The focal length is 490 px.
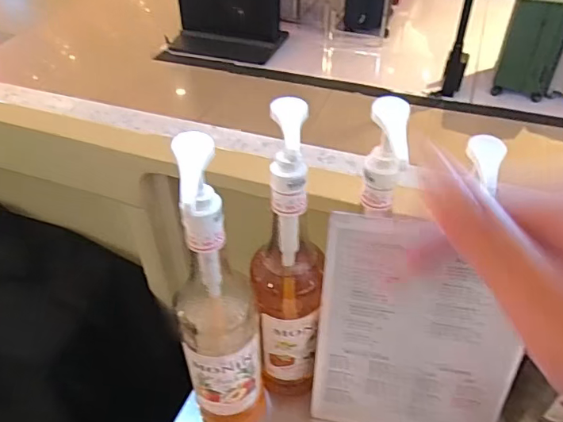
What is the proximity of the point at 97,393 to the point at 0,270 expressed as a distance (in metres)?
0.294

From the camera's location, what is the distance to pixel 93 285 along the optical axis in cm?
91.0

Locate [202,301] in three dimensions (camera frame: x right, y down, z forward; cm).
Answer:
(-7.6, 8.7, 47.6)

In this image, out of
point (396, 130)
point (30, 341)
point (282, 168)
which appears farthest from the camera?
point (30, 341)

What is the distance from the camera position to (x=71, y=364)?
0.898 meters

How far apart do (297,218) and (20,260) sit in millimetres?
683

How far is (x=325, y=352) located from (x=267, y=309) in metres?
0.087

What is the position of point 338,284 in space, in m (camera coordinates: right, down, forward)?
(0.058, 0.075, 0.503)

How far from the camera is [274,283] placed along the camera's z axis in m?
0.516

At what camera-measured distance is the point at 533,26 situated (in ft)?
8.020

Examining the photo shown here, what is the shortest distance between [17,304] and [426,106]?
7.641 feet

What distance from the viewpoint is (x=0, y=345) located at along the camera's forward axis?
35.52 inches

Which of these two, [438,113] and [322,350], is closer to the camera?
[322,350]

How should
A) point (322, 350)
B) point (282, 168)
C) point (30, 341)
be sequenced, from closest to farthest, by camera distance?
point (282, 168)
point (322, 350)
point (30, 341)

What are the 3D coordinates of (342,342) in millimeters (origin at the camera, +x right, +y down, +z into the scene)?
(67, 144, 539)

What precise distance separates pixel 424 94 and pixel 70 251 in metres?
2.277

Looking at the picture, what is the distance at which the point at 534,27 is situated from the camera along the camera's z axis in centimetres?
244.1

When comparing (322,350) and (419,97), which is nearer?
(322,350)

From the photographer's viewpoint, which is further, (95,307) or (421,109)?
(421,109)

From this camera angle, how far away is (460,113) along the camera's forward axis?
2.659 metres

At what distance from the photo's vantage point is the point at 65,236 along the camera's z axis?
92.8 centimetres

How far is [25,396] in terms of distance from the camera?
889 millimetres

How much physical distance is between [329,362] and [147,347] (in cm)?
50.5
